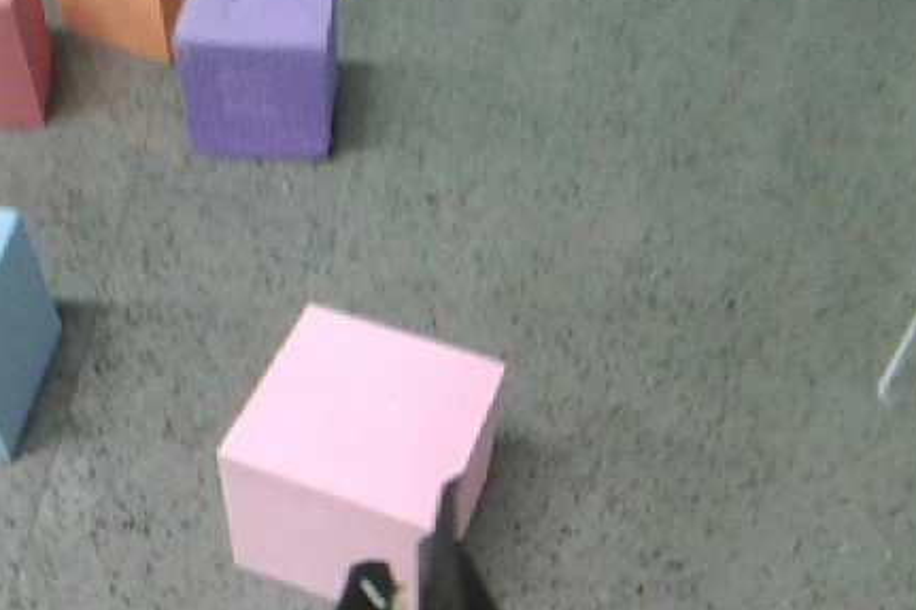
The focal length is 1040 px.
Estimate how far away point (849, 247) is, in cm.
41.9
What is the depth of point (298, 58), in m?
0.404
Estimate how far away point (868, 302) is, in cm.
39.9
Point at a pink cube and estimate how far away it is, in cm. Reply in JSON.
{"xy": [366, 413], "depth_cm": 28.3}
